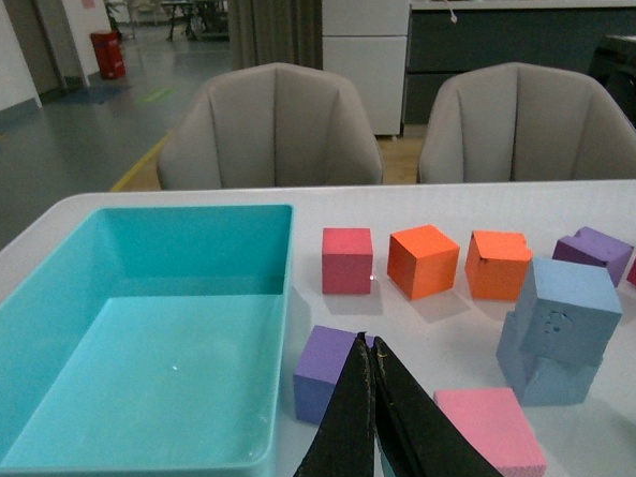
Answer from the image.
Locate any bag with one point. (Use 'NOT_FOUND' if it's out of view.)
NOT_FOUND
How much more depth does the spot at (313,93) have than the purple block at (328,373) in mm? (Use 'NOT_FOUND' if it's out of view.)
608 mm
